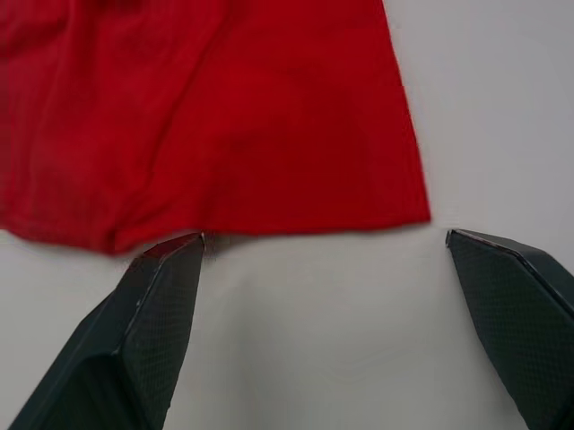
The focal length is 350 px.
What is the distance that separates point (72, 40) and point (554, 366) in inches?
7.58

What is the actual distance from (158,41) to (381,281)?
124 mm

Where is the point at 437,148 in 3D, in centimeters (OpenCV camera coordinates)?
(4.4, -1.9, 10.3)

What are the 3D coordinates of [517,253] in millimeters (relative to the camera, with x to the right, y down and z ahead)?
(47, 8, 72)

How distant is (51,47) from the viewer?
6.27 inches

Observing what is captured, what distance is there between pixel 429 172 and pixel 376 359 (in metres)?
0.055

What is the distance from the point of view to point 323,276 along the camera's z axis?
0.347 feet

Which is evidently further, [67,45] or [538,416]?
[67,45]

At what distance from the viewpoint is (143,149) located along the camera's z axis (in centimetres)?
12.1

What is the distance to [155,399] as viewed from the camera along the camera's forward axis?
0.065 meters

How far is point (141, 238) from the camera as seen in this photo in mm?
111

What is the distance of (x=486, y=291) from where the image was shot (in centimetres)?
8.0

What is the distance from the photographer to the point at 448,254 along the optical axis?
0.322 ft

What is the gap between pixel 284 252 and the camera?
107 millimetres

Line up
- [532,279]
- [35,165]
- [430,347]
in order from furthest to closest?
[35,165]
[430,347]
[532,279]

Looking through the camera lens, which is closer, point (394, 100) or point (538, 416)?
point (538, 416)

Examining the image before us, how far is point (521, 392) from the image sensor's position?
70 millimetres

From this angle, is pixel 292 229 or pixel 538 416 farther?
pixel 292 229

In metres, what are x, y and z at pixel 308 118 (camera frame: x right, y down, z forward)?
(0.007, -0.030, 0.111)

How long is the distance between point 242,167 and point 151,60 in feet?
0.221

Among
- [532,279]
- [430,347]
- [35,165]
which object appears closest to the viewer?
[532,279]

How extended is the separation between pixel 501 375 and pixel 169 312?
72 millimetres
